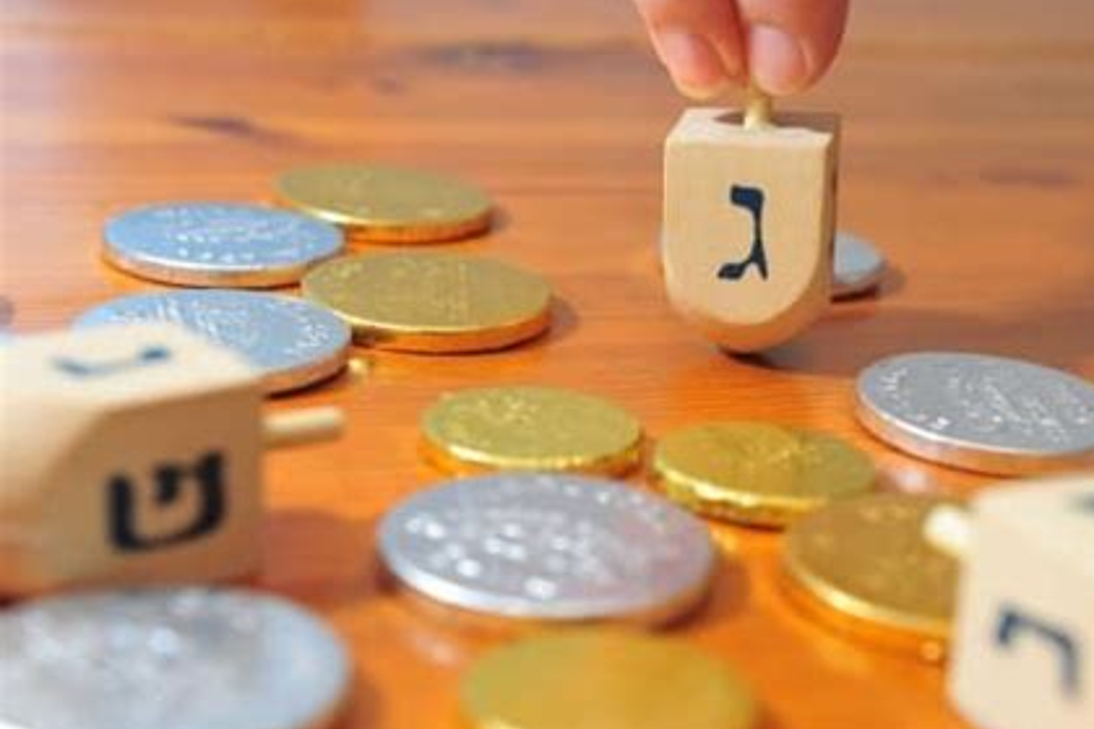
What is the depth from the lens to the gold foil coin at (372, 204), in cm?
55.1
